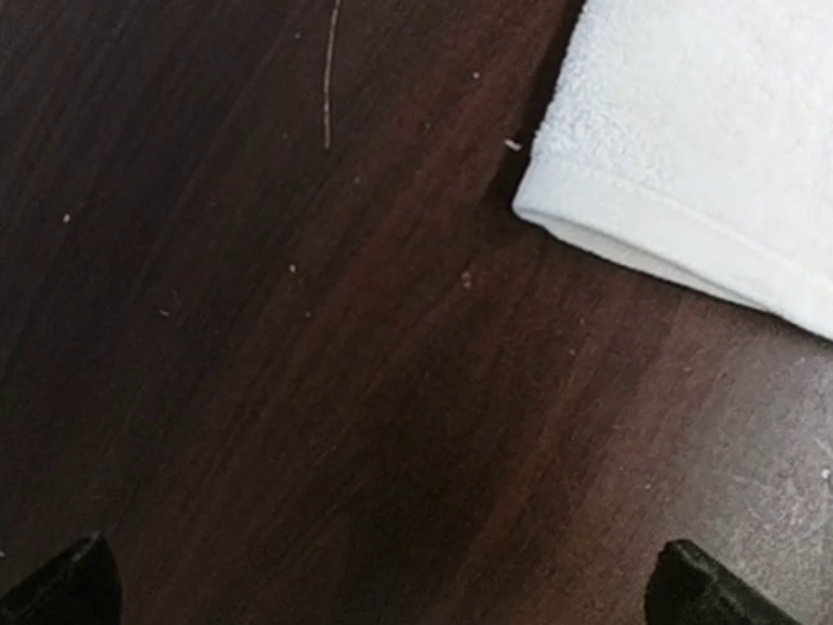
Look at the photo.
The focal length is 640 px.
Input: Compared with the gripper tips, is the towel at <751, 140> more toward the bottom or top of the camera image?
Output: The towel at <751, 140> is nearer the top of the camera image than the gripper tips.
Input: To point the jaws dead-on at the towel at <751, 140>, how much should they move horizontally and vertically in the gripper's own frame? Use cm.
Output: Move 10 cm right and 5 cm up.
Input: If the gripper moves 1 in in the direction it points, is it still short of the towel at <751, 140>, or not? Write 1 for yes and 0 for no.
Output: 1
